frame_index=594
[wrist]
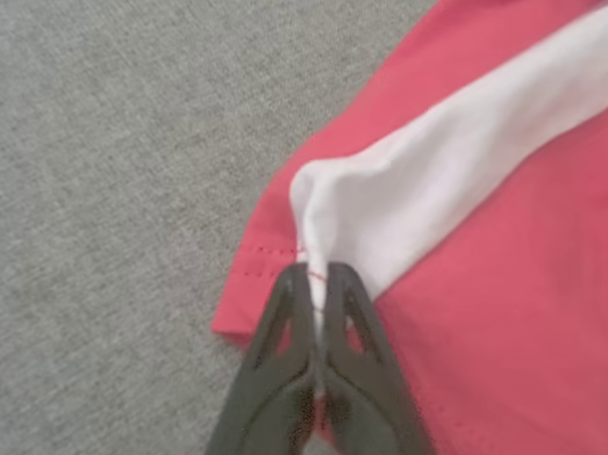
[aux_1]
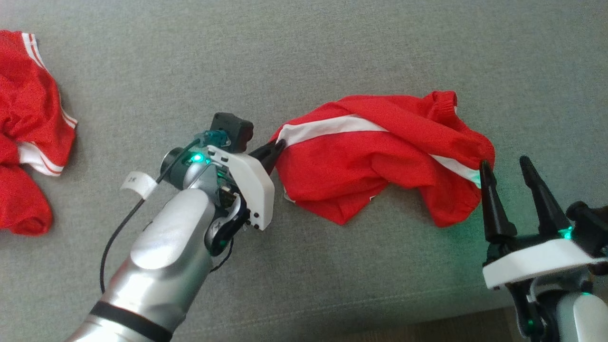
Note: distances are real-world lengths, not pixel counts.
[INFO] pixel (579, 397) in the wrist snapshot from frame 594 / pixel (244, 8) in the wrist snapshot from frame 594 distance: 13 centimeters.
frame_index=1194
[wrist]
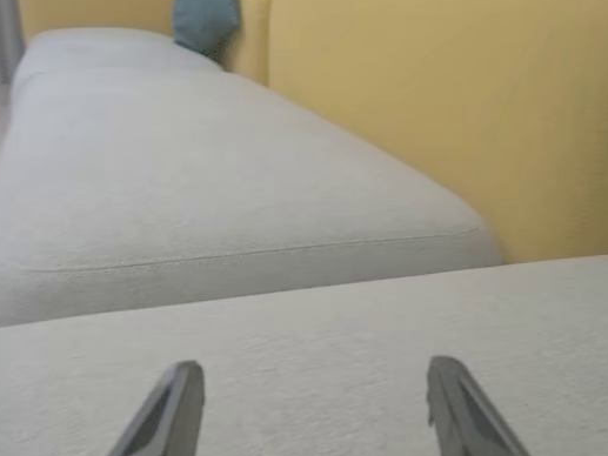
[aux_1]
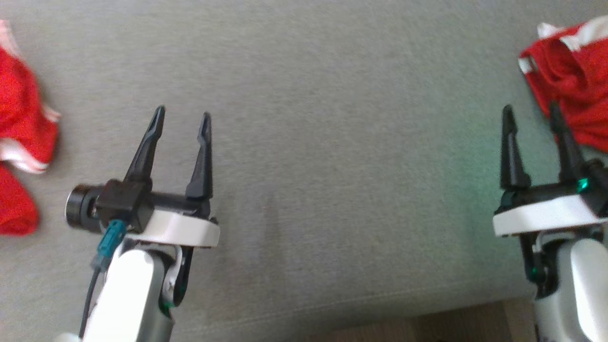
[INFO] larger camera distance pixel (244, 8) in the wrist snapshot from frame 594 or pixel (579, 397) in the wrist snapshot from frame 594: Pixel (244, 8) in the wrist snapshot from frame 594.
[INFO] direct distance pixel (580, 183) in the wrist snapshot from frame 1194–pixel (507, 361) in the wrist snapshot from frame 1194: 39 centimeters.
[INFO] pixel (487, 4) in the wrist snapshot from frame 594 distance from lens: 13 centimeters.
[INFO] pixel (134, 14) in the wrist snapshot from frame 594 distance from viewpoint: 15 centimeters.
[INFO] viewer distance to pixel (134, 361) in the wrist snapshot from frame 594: 11 centimeters.
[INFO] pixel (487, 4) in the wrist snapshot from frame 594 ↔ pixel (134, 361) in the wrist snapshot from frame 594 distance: 11 centimeters.
